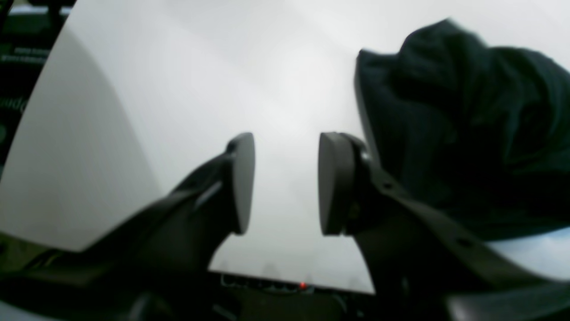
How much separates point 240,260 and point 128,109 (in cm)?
16.2

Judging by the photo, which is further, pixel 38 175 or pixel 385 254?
pixel 38 175

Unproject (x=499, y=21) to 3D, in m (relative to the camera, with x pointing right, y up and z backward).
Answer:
(0.252, 0.170, -0.285)

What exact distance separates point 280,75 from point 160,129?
120 millimetres

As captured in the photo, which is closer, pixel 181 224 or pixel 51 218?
pixel 181 224

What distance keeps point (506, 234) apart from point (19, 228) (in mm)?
399

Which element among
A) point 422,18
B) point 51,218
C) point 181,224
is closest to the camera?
point 181,224

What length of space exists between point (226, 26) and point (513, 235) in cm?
33.2

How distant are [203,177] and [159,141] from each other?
14.6 centimetres

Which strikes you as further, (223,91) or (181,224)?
(223,91)

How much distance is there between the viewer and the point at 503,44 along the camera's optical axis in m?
0.28

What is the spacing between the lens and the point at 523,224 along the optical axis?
211 mm

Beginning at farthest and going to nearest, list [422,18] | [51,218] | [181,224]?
[422,18] → [51,218] → [181,224]

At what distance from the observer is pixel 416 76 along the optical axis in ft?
0.73

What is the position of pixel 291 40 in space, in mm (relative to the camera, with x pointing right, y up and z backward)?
(1, 125, -246)

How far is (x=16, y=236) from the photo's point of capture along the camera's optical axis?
7.15 inches

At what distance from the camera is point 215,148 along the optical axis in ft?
0.69

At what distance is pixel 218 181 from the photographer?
87 millimetres

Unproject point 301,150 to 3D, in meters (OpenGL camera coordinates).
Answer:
(0.010, 0.011, -0.216)

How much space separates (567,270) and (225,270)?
297 mm

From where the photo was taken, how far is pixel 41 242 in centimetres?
18.2

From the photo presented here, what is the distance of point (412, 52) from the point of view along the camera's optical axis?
0.757 feet

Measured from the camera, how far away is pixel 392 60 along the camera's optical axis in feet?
0.78
